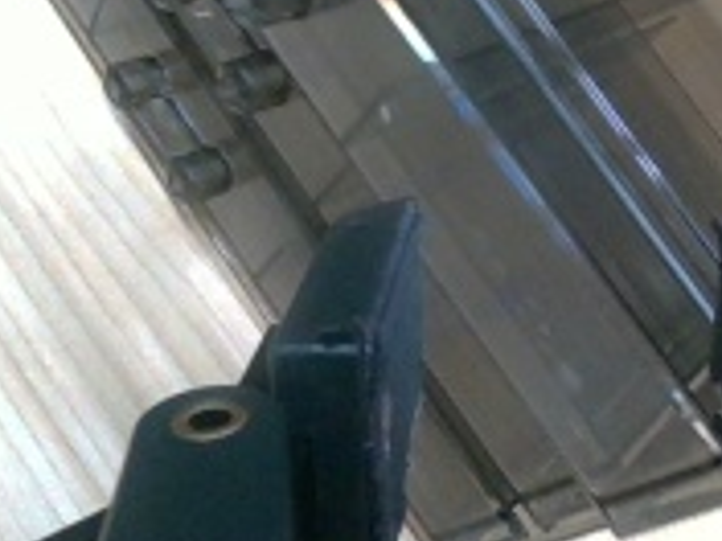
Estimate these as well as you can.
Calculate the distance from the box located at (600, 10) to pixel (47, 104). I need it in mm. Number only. 142
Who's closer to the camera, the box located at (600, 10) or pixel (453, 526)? pixel (453, 526)
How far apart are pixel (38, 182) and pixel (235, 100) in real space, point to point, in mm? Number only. 58
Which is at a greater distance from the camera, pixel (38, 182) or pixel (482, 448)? pixel (38, 182)
